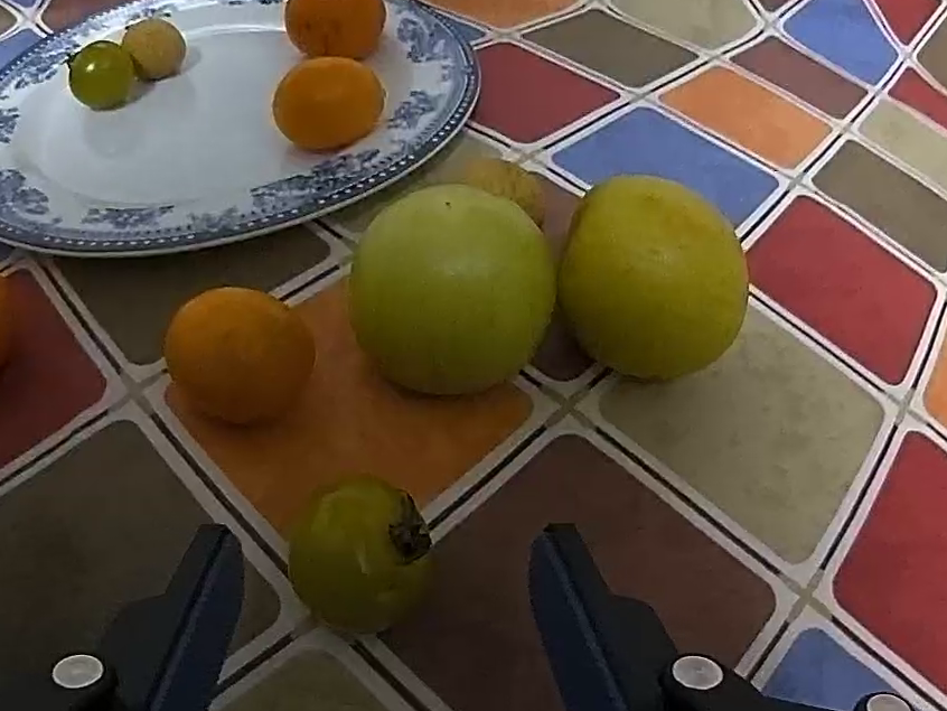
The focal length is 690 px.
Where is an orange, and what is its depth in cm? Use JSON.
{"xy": [236, 347], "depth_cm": 14.8}
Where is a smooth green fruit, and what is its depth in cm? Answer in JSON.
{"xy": [361, 544], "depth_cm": 12.0}
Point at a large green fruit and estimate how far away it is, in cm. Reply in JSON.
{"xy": [453, 277], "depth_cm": 14.6}
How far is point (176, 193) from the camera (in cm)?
21.9
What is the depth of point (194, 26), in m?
0.304
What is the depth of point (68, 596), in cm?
13.5
